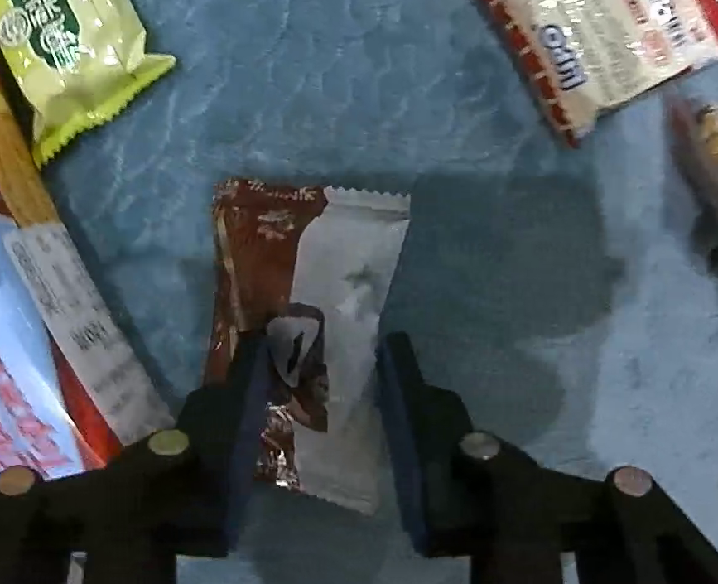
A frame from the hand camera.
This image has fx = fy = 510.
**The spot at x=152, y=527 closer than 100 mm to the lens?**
Yes.

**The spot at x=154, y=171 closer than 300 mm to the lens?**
Yes.

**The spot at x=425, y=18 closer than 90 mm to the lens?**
No.

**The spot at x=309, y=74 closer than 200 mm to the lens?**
Yes.

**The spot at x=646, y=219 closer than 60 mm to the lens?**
No.

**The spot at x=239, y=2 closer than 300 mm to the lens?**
Yes.

